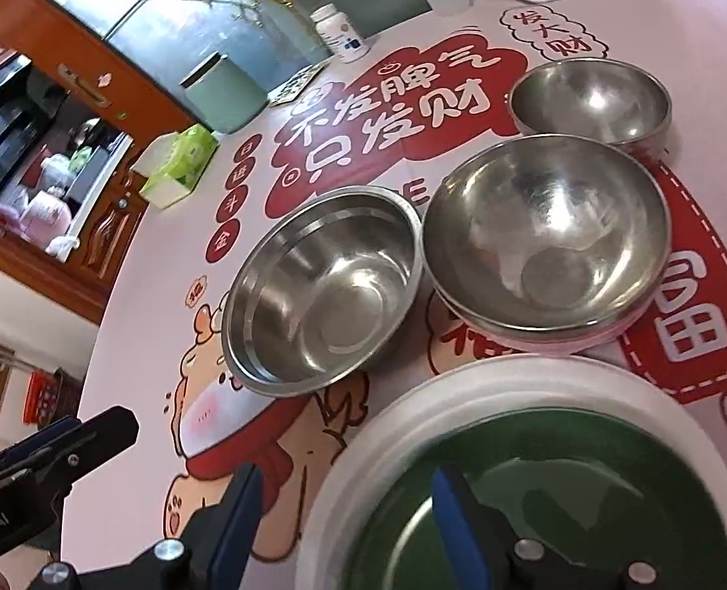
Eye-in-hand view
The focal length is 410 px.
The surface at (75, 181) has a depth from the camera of 1349 mm.
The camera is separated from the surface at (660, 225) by 137 mm.
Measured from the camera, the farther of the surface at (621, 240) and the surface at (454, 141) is the surface at (454, 141).
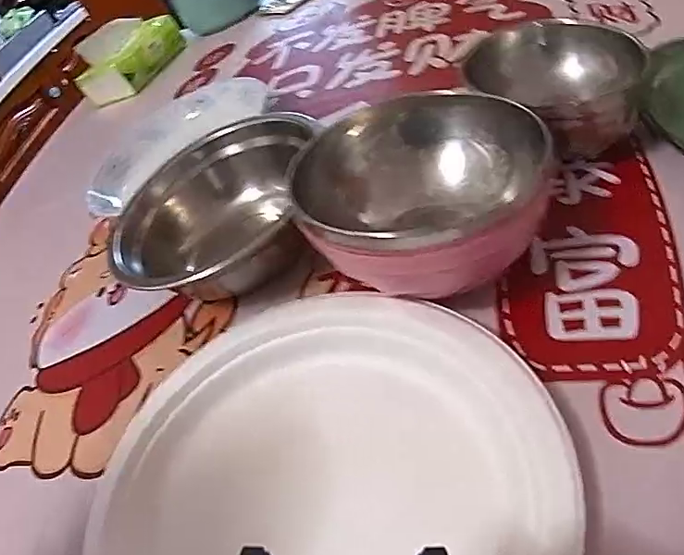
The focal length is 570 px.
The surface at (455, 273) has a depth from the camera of 230 mm.
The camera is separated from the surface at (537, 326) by 248 mm.
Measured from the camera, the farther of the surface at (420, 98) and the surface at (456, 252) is the surface at (420, 98).
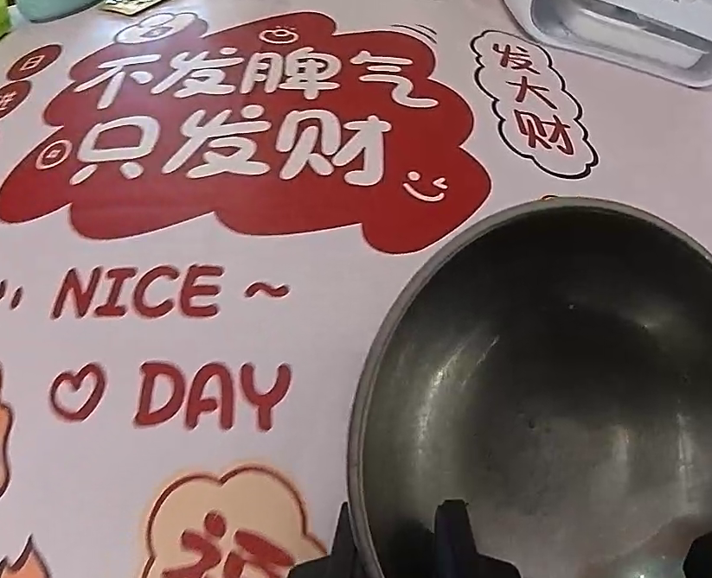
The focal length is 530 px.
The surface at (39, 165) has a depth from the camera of 317 mm.
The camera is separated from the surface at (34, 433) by 208 mm.
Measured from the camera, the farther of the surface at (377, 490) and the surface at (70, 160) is the surface at (70, 160).
